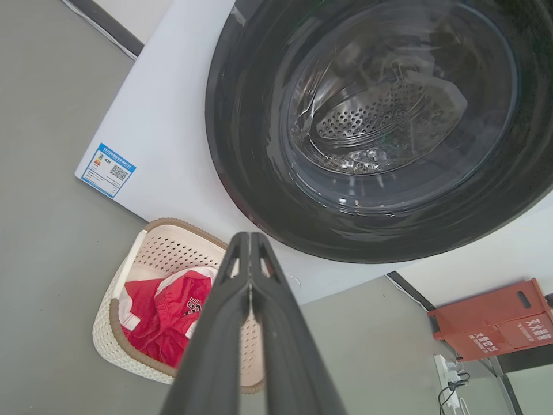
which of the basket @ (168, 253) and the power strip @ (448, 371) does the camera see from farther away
My answer is the power strip.

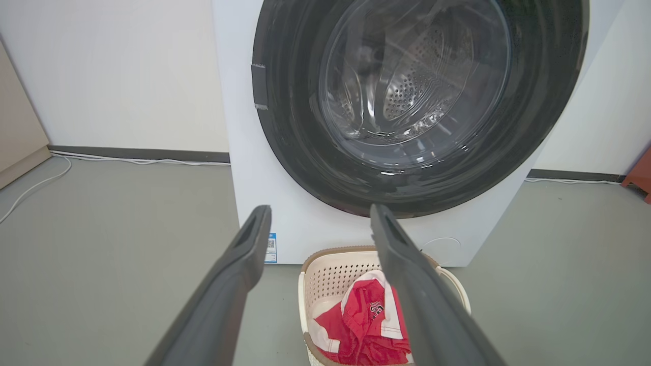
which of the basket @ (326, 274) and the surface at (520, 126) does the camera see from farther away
My answer is the basket @ (326, 274).

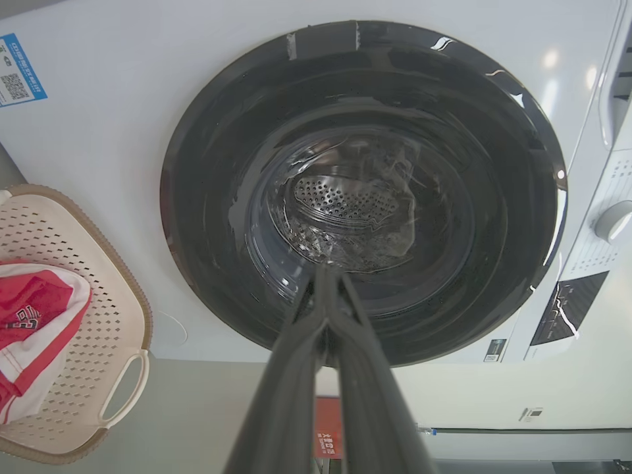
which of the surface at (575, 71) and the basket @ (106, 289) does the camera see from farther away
My answer is the basket @ (106, 289).

